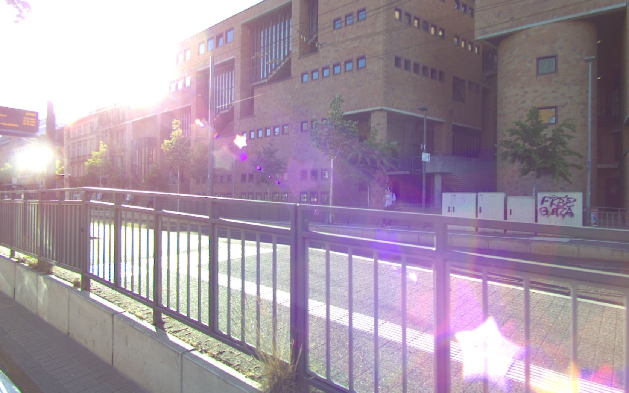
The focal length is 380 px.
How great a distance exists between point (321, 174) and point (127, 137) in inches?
1504

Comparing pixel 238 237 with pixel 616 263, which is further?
pixel 238 237

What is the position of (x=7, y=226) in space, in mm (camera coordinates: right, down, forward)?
(-4672, 450, 5481)

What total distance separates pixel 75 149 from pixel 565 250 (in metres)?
81.0

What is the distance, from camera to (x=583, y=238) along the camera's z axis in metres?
11.2

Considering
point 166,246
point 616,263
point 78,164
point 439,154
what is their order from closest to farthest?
1. point 166,246
2. point 616,263
3. point 439,154
4. point 78,164

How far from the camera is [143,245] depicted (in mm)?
6309

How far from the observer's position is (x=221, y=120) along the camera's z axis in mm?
45373

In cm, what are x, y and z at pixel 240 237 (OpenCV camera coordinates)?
(-273, 145, 1363)

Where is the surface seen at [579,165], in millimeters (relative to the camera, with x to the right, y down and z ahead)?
(13958, -1597, 20553)

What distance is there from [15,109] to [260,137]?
32.9 m

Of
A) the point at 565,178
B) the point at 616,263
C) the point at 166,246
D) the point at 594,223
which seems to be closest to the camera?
the point at 166,246

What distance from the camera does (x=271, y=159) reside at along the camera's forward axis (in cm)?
3353

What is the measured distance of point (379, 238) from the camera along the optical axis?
41.6 feet

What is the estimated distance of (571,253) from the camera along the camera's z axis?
9.48 metres

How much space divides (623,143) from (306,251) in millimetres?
32738

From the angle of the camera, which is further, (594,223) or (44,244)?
(594,223)

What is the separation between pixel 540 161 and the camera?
21008 millimetres

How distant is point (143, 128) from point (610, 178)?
5572 centimetres

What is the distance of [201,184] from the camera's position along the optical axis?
39450mm

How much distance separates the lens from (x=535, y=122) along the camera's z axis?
26.0 meters

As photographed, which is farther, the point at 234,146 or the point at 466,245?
the point at 234,146

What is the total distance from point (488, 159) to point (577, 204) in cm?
3080
